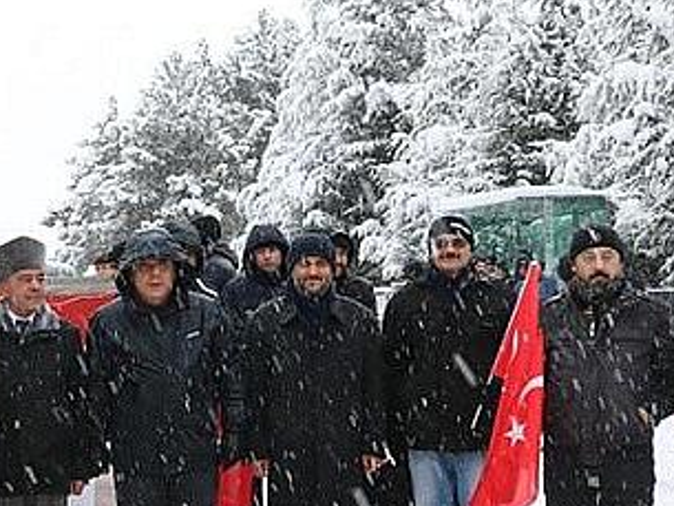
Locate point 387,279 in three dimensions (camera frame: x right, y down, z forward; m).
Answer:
(1.22, 0.66, 38.41)

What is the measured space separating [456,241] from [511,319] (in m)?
0.47

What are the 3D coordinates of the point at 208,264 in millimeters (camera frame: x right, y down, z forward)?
(-869, 74, 10479)

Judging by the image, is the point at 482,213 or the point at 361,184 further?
the point at 361,184

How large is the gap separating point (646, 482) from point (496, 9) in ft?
110

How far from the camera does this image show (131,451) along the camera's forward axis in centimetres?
745

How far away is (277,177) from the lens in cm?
4497

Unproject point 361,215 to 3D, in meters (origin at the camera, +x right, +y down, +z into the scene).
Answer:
(0.62, -0.99, 41.64)

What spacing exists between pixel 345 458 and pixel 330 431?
0.49ft

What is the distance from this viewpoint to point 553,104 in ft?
126

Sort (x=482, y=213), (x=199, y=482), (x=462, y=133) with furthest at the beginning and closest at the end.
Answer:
(x=462, y=133) > (x=482, y=213) > (x=199, y=482)

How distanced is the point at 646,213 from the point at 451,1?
14235 mm

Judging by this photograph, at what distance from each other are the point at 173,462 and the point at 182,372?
444 mm

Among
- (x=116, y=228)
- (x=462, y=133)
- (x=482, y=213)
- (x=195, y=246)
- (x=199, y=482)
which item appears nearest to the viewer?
(x=199, y=482)

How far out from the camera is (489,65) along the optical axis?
125 feet

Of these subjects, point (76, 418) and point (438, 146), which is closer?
point (76, 418)

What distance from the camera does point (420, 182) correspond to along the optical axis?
3805 cm

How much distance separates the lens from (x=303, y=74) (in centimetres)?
4368

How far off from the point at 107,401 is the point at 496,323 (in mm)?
1955

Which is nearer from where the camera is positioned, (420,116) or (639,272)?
(639,272)

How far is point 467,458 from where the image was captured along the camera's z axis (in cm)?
765

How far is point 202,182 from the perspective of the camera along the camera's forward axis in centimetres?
6158

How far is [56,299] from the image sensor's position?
38.0 ft
